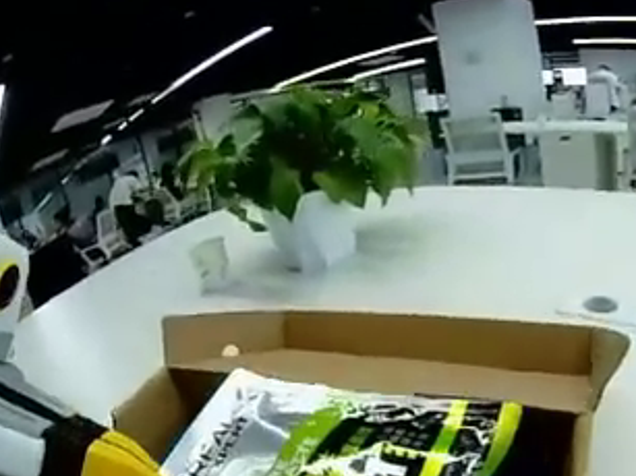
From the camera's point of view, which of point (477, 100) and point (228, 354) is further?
point (477, 100)

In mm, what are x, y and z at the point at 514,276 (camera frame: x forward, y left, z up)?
(509, -244, -41)

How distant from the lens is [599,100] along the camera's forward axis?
4.39 meters

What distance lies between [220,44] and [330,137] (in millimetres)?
5482

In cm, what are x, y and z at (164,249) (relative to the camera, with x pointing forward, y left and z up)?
(140.6, 50.9, -1.4)

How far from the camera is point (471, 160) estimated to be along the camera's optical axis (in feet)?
10.40

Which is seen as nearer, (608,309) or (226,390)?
(226,390)

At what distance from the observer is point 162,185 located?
557.1cm

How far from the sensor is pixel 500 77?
4.90 metres

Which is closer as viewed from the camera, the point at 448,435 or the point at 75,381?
the point at 448,435

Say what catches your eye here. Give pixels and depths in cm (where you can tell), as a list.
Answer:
- open box [382,359]
- pouch [340,464]: 15.1 cm
- potted plant [309,162]: 63.0 cm

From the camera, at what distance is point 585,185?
103.95 inches

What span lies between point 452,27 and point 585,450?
5891 mm

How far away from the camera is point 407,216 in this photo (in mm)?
928

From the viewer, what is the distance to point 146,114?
6.05 m

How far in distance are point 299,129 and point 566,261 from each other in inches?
16.07

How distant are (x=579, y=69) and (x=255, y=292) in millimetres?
6105

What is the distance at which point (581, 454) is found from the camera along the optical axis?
0.13m
